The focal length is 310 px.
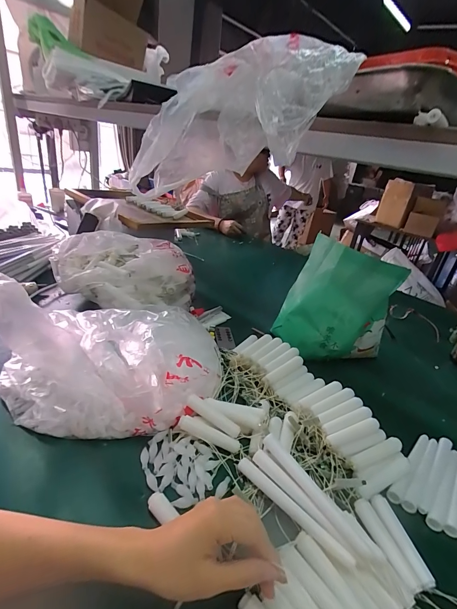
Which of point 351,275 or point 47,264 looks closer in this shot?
point 351,275

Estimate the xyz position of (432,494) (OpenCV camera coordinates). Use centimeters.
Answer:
(26.3, 24.5, 39.8)

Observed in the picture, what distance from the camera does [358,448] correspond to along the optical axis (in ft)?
1.41

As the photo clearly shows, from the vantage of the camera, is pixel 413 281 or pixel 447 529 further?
pixel 413 281

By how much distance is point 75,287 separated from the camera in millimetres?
691

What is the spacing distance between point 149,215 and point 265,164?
716 mm

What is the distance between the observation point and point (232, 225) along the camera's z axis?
1.43 meters

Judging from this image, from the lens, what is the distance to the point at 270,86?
0.38 m

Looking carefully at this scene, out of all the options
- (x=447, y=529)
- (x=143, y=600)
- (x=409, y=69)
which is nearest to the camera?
(x=143, y=600)

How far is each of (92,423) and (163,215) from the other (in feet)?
2.66

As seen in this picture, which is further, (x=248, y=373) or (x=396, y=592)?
(x=248, y=373)

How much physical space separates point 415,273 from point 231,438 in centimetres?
189.8

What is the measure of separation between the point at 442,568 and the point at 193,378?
1.195ft

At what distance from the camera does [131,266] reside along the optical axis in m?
0.67

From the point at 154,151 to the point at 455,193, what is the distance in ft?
7.37

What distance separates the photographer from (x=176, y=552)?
10.15 inches

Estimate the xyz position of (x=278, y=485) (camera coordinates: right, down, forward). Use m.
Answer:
(0.060, 0.218, 0.372)

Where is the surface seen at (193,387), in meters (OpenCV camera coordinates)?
(-0.055, 0.130, 0.481)

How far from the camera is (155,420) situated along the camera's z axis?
1.432 feet

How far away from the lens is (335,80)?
1.154 ft

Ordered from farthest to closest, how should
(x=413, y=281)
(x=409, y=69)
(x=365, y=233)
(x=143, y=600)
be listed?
(x=365, y=233) → (x=413, y=281) → (x=409, y=69) → (x=143, y=600)

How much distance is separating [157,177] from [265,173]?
1.22 m

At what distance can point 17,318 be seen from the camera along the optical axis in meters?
0.34
